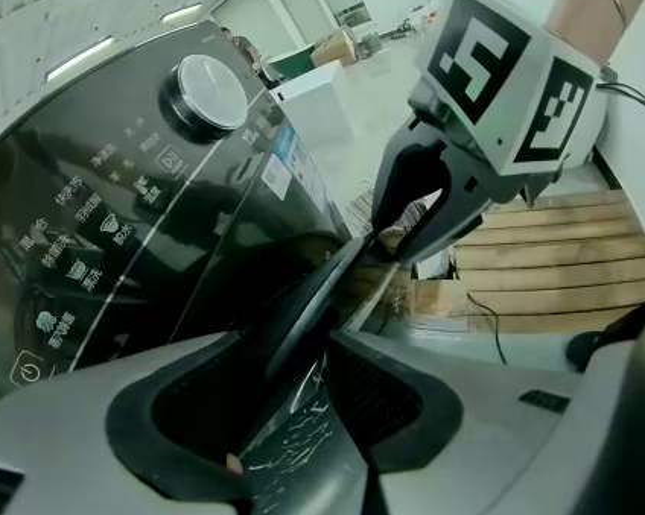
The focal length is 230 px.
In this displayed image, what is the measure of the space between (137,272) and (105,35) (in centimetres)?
528.3

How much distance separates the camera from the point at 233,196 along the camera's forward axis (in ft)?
0.513

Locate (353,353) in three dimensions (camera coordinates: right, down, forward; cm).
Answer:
(1.2, 3.6, 8.6)

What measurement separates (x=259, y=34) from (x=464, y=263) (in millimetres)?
5605

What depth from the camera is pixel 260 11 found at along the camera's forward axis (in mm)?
2959

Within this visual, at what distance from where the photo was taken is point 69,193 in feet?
0.209

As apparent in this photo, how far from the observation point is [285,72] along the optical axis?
11.225 feet

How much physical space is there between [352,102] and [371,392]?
256.8 cm

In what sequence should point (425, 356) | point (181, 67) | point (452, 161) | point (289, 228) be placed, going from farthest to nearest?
point (289, 228), point (452, 161), point (181, 67), point (425, 356)

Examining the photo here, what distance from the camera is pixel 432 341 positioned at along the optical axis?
736 millimetres

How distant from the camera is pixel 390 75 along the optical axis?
8.762ft

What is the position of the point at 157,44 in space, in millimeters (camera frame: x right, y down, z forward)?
(-113, -150, 94)

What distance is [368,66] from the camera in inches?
118.75

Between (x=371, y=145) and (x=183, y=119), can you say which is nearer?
(x=183, y=119)

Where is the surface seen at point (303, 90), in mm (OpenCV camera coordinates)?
(-124, -1478, 1713)

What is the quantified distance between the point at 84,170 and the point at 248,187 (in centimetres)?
11.6

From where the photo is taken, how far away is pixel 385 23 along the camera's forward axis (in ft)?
10.316

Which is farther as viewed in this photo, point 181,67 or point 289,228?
point 289,228

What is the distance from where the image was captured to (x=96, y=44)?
1594 mm

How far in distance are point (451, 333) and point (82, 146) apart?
91.0cm

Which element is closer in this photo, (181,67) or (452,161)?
(181,67)

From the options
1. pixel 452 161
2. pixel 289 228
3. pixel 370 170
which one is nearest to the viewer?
pixel 452 161

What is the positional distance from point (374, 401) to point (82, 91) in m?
0.191
